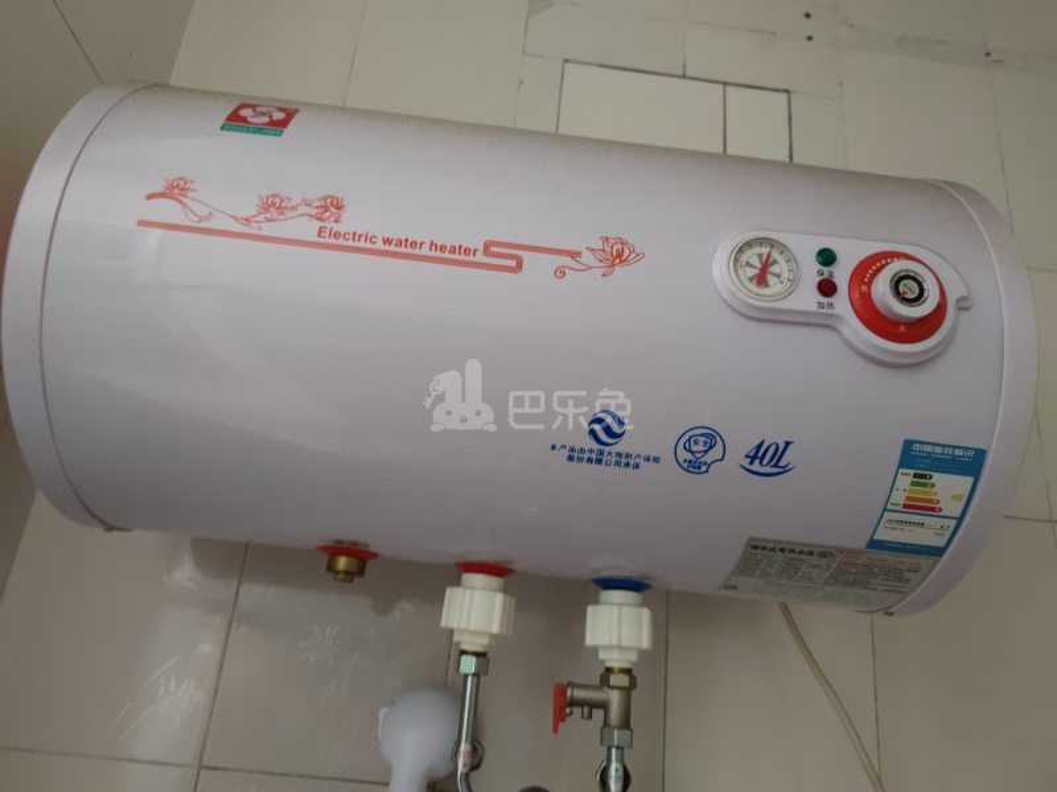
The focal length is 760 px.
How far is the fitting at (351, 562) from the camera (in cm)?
54.7
